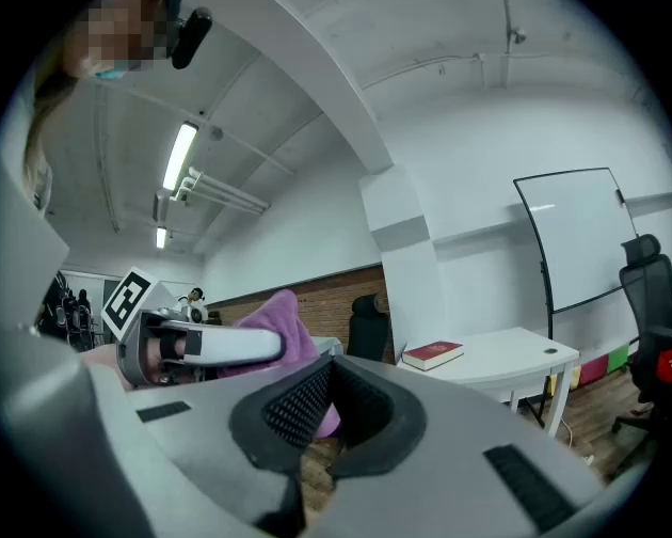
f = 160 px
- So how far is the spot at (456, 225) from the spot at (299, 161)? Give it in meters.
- roughly 2.124 m
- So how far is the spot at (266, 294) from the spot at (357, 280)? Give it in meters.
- roughly 1.526 m
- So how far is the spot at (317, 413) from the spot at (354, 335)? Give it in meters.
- roughly 1.266 m
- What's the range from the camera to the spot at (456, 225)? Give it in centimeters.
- Close to 100.5 cm.
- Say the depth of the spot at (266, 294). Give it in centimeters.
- Looks like 233.9 cm.
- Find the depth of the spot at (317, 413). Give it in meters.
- It's roughly 0.078 m from the lens.
